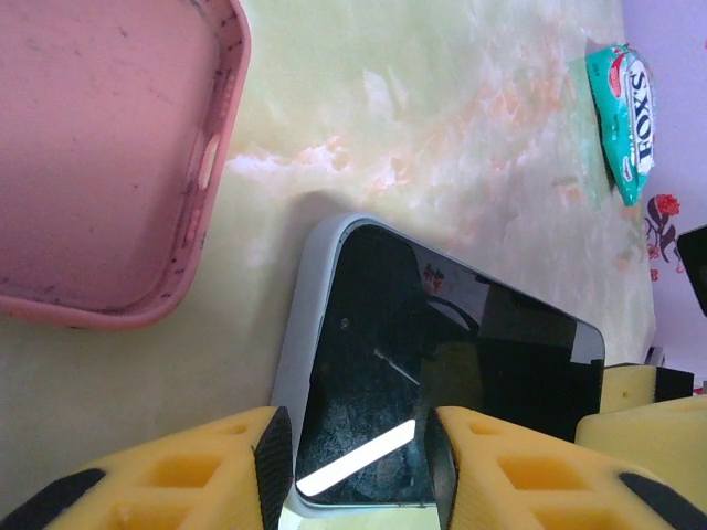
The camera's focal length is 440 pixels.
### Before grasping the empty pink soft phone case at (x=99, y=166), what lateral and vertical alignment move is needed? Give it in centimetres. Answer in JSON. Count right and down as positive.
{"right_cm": -4.7, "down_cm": -5.0}

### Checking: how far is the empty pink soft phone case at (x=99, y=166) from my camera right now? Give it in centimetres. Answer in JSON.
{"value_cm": 7.7}

